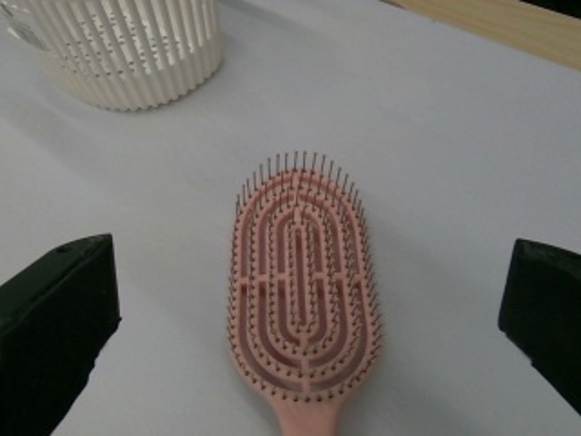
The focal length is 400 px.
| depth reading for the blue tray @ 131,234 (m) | no blue tray in view |
| distance from the surface at 282,86 to the surface at 255,307 (m) | 0.162 |
